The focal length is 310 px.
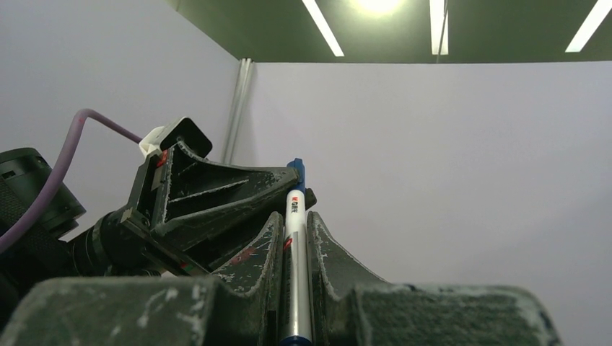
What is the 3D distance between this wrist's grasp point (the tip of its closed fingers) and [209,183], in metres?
0.076

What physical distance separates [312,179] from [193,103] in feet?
1.281

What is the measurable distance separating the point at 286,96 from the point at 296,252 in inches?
35.52

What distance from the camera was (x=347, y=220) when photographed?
82.5 cm

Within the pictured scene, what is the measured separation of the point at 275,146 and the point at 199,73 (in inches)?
11.57

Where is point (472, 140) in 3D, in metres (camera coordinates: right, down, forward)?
(0.393, -0.081, 0.734)

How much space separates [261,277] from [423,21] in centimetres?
269.8

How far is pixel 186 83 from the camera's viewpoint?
0.826 metres

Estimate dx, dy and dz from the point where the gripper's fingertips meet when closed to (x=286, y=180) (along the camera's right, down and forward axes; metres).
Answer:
(-0.007, -0.017, 0.023)

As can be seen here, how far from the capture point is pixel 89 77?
610mm

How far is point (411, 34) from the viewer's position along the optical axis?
2.492 m

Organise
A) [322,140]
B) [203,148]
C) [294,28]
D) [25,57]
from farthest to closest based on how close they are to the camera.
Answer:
[294,28] → [322,140] → [25,57] → [203,148]

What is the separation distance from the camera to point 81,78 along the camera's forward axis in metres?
0.596

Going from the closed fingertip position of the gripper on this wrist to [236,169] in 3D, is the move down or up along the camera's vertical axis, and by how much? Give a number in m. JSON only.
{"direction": "up", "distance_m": 0.024}

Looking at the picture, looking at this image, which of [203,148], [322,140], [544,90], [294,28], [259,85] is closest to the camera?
[203,148]

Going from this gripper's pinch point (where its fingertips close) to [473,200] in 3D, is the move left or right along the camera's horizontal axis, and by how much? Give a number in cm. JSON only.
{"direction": "right", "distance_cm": 38.9}

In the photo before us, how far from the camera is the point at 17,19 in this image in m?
0.503

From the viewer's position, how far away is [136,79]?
2.296 feet

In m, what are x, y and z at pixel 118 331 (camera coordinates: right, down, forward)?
(-0.019, 0.016, 0.031)

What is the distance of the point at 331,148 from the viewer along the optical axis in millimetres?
876

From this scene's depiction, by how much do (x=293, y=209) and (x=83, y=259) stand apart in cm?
16.5

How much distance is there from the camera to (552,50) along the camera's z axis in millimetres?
2175

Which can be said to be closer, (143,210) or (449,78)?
(143,210)

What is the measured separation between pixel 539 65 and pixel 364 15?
202.4cm

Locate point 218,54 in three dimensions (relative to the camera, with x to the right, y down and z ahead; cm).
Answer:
(-25.9, -35.6, 91.7)

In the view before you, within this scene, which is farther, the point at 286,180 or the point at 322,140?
the point at 322,140

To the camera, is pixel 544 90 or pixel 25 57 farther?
pixel 544 90
